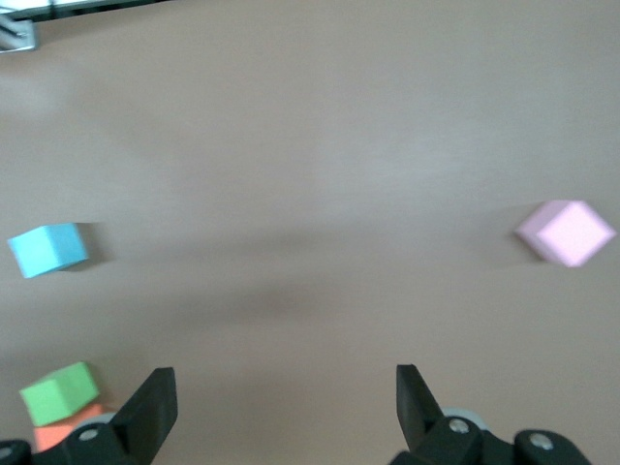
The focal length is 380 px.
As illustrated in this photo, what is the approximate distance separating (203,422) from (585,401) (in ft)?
1.87

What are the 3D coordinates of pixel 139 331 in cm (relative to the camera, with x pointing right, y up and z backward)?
(-27.6, -15.6, -59.4)

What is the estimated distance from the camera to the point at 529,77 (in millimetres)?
500

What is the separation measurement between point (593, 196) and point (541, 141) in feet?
0.34

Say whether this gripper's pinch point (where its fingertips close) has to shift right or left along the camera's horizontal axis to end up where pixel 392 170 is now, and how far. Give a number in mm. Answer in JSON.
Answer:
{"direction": "right", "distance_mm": 125}

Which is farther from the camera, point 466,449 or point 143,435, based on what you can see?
point 143,435

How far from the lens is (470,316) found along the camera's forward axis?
537 millimetres

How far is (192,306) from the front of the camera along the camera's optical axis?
0.58m

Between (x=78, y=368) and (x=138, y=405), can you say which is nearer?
(x=138, y=405)

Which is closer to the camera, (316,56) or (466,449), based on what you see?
(466,449)

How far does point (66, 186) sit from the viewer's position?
1.923 ft

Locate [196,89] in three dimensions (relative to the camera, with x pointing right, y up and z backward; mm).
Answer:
(-172, 213, -551)

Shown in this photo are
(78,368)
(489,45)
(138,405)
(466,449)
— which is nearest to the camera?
(466,449)

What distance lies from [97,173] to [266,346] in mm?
375

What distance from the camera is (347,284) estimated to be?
0.55 meters

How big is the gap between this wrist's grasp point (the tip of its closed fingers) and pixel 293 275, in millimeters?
396

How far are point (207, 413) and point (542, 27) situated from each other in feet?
2.42

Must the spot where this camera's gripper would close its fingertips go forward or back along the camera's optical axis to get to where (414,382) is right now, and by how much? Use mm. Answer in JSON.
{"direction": "back", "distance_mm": 33}

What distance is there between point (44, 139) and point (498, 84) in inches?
26.81

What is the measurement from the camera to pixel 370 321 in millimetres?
553

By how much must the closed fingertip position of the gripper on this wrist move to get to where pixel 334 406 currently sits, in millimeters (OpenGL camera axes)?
(45, -204, -406)

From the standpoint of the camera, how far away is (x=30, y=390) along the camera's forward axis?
551mm

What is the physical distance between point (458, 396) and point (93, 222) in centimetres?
61.8

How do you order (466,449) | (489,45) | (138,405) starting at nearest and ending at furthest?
(466,449)
(138,405)
(489,45)

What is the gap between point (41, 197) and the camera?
59.2 centimetres

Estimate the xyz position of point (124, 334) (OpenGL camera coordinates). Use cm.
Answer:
(-30.2, -16.2, -59.8)

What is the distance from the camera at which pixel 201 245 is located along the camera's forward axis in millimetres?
570
